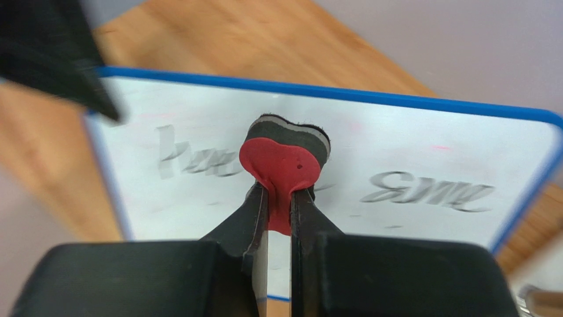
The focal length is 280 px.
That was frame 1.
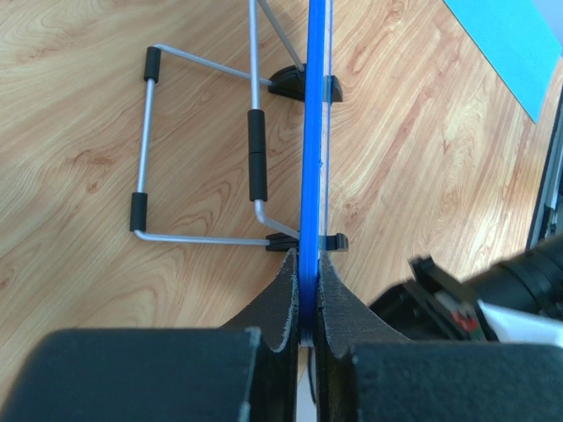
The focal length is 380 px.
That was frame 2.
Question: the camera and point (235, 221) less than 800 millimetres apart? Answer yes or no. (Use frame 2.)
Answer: Yes

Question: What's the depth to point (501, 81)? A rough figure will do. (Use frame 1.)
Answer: 342 millimetres

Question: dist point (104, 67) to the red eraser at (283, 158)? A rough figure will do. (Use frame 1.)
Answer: 137 millimetres

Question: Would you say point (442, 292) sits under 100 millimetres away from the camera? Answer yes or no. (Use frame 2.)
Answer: No

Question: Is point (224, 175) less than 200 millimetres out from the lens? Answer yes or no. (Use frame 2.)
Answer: No

